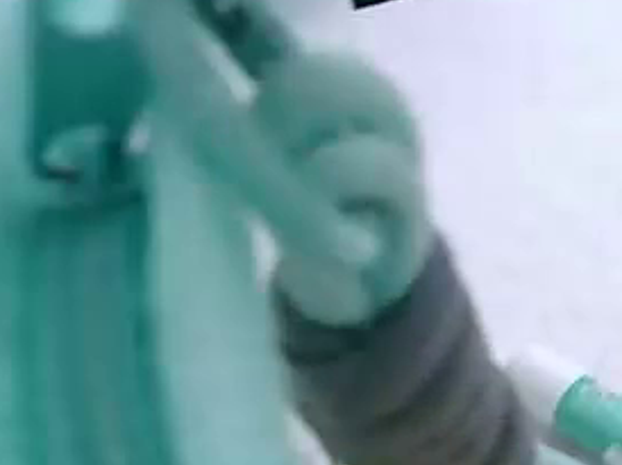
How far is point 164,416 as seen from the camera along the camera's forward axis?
9.3 cm

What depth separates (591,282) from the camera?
1.150 feet

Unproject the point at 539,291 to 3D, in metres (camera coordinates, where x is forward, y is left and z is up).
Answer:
(0.349, -0.078, -0.020)

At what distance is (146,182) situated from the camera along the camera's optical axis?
9.7 cm

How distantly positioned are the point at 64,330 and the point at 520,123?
354 mm

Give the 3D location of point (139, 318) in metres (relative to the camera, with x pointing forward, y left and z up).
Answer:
(0.095, 0.016, -0.008)

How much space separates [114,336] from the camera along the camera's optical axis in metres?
0.094

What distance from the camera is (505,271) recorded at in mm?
359

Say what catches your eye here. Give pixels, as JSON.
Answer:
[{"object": "grey bead", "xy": [393, 375]}]

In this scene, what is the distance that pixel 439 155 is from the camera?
41.5 cm

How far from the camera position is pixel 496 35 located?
48.0 cm

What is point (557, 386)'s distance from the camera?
29.8 centimetres

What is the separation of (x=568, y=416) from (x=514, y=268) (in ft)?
0.268
